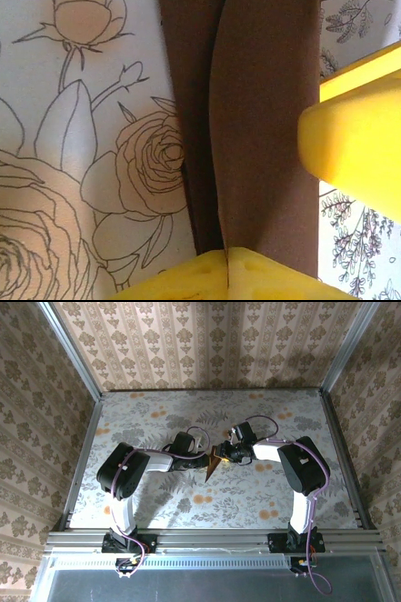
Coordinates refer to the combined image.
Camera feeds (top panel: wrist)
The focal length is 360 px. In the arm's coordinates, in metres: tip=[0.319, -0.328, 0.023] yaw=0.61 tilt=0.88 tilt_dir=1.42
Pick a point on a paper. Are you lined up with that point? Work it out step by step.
Paper: pixel (246, 101)
Where the gripper would land if lowered straight down: (216, 264)
Gap right in the image ≈ 0.008 m
Gap up in the image ≈ 0.046 m
Image right, in the arm's axes = (cos(yaw), sin(yaw)) = (cos(0.61), sin(0.61)) = (0.820, 0.573)
Image up, in the arm's axes = (-sin(yaw), cos(yaw)) = (-0.573, 0.820)
Move = gap right * image right + gap up * image up = 0.008 * (0.820, 0.573) + 0.046 * (-0.573, 0.820) = (-0.020, 0.042) m
Goal = tip + move = (0.319, -0.328) + (-0.020, 0.042) = (0.299, -0.286) m
Distance to move = sqrt((-0.020)^2 + 0.042^2) = 0.047 m
Lined up (within 0.02 m)? 0.047 >= 0.02, so no
